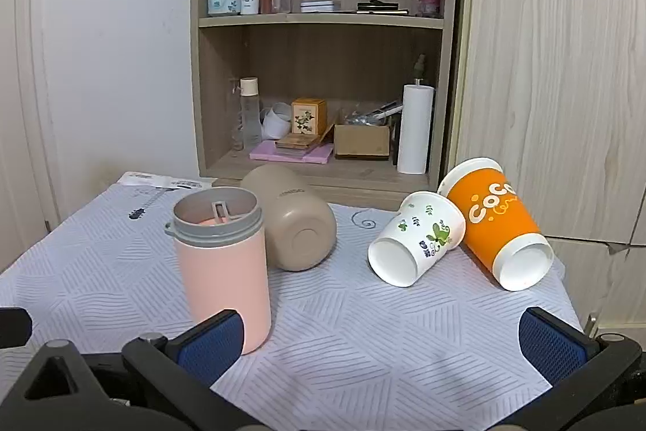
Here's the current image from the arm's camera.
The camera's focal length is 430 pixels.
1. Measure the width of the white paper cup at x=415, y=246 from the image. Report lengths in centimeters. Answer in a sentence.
The white paper cup at x=415, y=246 is approximately 6 centimeters in width.
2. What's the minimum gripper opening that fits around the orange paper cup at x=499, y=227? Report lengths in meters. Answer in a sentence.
The estimated width of the orange paper cup at x=499, y=227 is 0.07 meters.
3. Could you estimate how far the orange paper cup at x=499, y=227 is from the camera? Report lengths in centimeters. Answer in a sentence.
The orange paper cup at x=499, y=227 lies at roughly 39 centimeters from the camera.
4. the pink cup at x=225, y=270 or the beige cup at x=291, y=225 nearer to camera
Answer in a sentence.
Comparing how far the pink cup at x=225, y=270 and the beige cup at x=291, y=225 are from the camera, the nearer is the pink cup.
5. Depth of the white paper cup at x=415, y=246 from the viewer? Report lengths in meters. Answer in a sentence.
Along the camera's viewing axis, the white paper cup at x=415, y=246 is 0.37 meters out.
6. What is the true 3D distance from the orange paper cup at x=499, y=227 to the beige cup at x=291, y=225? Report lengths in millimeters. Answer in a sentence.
A straight line from the orange paper cup at x=499, y=227 to the beige cup at x=291, y=225 would be 191 millimeters long.
